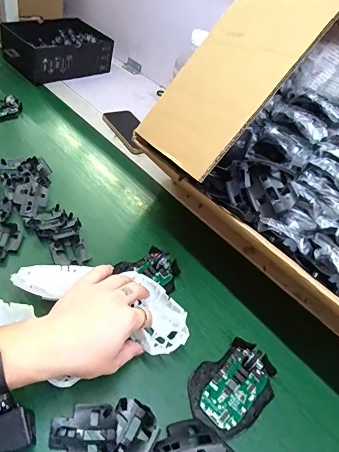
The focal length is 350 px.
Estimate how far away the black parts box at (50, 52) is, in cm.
96.3
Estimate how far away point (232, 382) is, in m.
0.389
